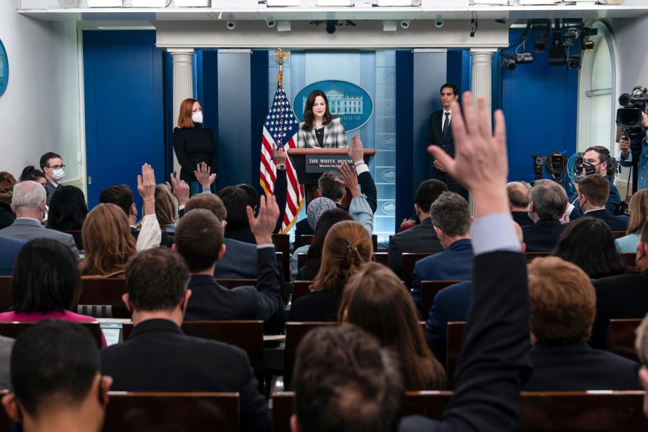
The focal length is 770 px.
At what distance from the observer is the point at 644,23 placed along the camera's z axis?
8.82m

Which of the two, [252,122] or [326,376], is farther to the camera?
[252,122]

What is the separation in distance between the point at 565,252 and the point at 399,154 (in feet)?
21.7

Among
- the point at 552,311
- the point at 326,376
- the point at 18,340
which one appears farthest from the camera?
the point at 552,311

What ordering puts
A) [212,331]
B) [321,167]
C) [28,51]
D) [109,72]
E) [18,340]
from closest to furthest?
1. [18,340]
2. [212,331]
3. [321,167]
4. [28,51]
5. [109,72]

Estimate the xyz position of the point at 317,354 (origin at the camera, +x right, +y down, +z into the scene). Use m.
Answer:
(-0.01, 0.20, 1.12)

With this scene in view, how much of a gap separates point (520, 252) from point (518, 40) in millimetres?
9993

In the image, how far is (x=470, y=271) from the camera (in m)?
3.65

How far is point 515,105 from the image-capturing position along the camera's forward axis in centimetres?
1084

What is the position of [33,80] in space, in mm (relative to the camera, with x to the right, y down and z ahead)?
(-3390, -1579, 8953)

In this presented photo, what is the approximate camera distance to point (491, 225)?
1.22 metres

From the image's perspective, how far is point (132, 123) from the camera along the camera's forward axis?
35.1 feet

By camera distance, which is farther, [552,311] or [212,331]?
[212,331]

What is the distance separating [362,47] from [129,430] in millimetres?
8024

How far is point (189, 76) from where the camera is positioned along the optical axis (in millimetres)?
9547

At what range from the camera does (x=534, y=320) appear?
2.09 metres

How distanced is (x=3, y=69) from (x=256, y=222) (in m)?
6.04

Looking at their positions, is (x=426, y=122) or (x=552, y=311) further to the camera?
(x=426, y=122)

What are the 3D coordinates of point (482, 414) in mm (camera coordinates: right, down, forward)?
(259, 325, 1256)

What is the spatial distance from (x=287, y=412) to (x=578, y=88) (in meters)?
9.98

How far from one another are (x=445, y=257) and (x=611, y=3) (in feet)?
20.0

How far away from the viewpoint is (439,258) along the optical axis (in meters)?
3.65

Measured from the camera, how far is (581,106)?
427 inches
